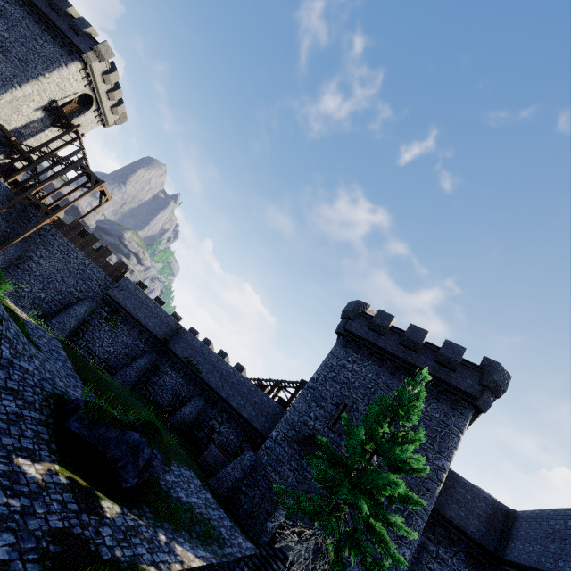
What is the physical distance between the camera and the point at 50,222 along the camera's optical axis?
29.3 metres

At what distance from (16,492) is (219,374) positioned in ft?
67.8

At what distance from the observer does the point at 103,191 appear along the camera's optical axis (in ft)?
108

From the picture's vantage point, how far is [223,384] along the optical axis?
26.4 m

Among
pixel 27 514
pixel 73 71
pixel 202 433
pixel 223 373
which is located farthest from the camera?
pixel 73 71

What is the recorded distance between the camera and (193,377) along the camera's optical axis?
27922mm

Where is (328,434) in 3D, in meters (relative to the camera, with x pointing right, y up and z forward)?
(2.88, -9.90, 19.03)

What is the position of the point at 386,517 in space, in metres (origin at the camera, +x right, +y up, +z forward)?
(3.19, -7.31, 8.98)

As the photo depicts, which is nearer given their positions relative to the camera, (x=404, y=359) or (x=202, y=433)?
(x=404, y=359)

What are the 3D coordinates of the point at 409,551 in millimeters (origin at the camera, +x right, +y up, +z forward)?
(6461, -13825, 14820)

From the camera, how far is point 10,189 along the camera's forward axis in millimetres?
27672

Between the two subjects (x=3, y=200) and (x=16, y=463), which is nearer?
(x=16, y=463)

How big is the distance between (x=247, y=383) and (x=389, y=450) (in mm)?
17453

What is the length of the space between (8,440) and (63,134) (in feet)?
121

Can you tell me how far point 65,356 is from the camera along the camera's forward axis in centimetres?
1762

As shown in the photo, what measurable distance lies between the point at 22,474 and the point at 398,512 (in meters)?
17.3

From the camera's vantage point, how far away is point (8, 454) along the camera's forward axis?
764 centimetres

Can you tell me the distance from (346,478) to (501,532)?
1307 cm

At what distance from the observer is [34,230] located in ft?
95.3

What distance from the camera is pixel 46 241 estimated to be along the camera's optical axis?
2928 cm

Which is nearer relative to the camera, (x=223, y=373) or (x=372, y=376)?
(x=372, y=376)

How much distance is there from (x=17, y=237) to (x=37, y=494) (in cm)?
2992

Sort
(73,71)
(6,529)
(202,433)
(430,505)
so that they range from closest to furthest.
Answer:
(6,529) → (430,505) → (202,433) → (73,71)
